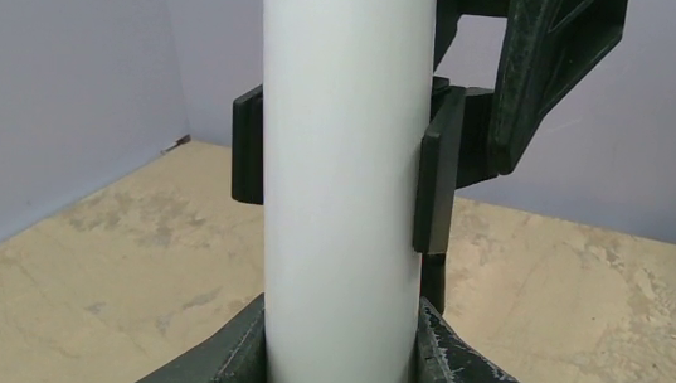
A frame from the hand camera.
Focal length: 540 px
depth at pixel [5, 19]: 59.2 centimetres
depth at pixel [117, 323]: 47.6 centimetres
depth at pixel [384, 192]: 10.6 centimetres
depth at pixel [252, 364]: 10.7 centimetres
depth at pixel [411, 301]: 11.3 centimetres
